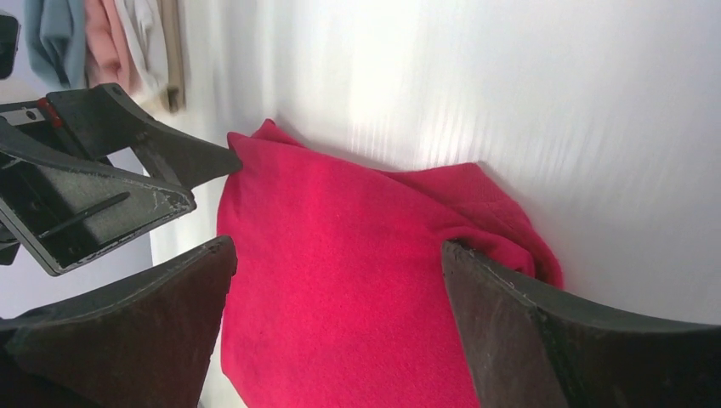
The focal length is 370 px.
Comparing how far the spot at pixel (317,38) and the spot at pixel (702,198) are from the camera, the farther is the spot at pixel (317,38).
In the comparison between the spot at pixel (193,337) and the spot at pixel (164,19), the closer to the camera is the spot at pixel (193,337).
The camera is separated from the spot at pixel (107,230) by 8.2 inches.
